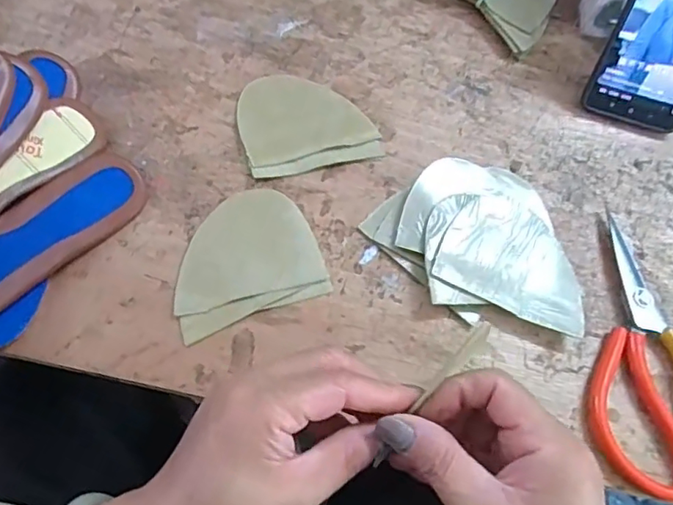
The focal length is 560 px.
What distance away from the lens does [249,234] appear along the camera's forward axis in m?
0.383

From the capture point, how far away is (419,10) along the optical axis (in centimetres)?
51.0

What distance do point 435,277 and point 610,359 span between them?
0.404ft

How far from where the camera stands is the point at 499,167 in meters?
0.442

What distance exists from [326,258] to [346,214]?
0.039 m

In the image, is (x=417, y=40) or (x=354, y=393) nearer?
(x=354, y=393)

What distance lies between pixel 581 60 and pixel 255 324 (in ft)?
1.215

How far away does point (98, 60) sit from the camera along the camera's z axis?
1.488 ft

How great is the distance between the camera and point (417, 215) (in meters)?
0.401

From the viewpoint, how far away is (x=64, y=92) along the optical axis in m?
0.406

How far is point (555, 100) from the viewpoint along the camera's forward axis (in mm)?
480

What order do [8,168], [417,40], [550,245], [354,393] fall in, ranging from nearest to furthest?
[354,393]
[8,168]
[550,245]
[417,40]

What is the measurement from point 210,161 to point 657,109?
1.175 ft

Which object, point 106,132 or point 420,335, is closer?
point 420,335

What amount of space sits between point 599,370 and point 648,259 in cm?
10.4

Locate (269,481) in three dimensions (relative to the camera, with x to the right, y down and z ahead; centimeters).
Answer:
(-2.8, 9.6, 23.1)

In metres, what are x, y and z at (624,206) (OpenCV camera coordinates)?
(0.219, -0.035, 0.440)

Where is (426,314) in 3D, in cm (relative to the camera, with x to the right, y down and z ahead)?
(6.1, 4.2, 38.5)

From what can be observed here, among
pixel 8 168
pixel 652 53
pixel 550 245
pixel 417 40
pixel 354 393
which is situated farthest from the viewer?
pixel 417 40

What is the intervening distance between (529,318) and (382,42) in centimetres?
26.9

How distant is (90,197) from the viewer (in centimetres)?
37.9

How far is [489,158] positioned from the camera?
448 mm

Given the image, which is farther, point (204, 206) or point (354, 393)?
point (204, 206)
